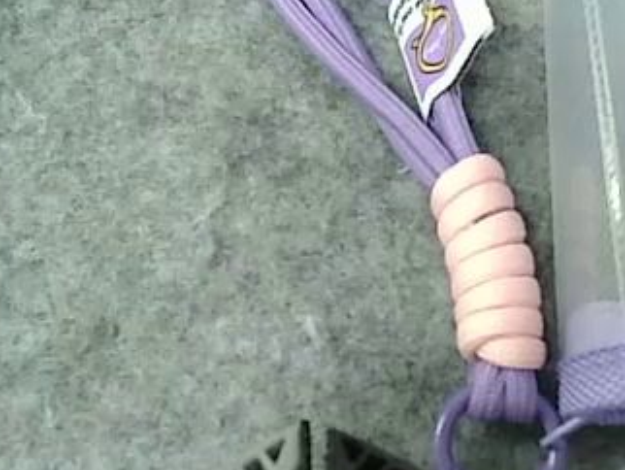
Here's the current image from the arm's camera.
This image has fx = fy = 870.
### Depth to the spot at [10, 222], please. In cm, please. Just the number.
18.4

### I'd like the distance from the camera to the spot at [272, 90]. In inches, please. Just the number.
7.4

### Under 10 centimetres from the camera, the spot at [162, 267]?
No.

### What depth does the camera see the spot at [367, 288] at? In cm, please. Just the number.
16.8

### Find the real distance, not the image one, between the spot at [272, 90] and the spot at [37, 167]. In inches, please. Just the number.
2.0

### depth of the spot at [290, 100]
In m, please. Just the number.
0.186

